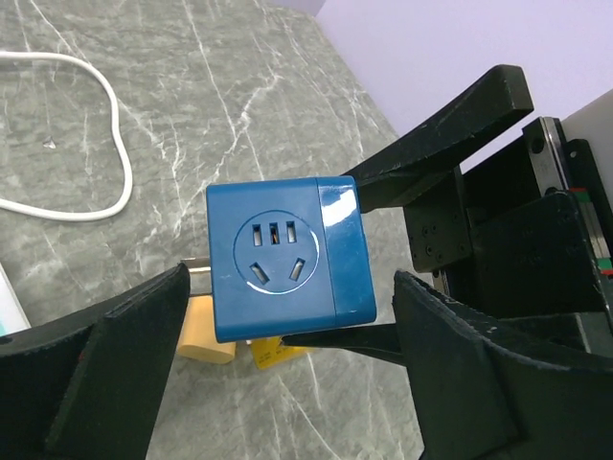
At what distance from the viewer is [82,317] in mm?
93

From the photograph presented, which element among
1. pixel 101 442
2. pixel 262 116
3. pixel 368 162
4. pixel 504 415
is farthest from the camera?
pixel 262 116

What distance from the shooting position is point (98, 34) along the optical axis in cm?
40.5

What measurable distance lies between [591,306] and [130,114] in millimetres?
398

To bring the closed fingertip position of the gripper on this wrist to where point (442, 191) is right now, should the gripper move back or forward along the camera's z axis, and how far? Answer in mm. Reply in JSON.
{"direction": "forward", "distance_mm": 34}

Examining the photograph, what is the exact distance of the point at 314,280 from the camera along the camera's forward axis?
0.136m

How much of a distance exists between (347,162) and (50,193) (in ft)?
1.296

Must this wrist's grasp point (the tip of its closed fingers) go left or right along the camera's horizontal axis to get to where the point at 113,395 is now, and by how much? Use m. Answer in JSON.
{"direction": "left", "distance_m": 0.042}

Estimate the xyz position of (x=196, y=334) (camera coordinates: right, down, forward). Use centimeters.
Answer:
(-7.9, 7.5, 27.4)

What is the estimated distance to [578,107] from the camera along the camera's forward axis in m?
0.574

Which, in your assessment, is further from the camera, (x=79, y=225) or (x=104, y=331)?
(x=79, y=225)

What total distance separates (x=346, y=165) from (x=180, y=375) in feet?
1.278

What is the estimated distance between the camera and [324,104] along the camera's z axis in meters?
0.627

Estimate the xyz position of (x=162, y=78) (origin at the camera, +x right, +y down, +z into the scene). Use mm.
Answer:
(-165, -178, 429)

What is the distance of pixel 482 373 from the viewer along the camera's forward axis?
0.074m

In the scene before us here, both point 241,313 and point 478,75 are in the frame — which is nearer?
point 241,313

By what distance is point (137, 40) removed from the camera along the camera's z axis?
0.437 metres

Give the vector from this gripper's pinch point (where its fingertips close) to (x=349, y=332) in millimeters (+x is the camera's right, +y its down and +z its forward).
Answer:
(25, 25, 11)

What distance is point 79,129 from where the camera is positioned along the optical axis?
0.333 m

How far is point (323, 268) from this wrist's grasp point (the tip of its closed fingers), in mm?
18

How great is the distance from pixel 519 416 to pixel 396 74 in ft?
2.544

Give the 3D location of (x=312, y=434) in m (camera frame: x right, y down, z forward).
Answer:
(0.006, 0.172, 0.317)

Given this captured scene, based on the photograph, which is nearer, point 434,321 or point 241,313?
point 434,321

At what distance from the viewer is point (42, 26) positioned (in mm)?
367

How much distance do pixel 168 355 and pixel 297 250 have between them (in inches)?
2.26

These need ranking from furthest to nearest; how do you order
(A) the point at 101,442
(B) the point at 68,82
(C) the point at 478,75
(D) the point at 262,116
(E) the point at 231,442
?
(C) the point at 478,75, (D) the point at 262,116, (B) the point at 68,82, (E) the point at 231,442, (A) the point at 101,442

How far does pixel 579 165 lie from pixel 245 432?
0.276m
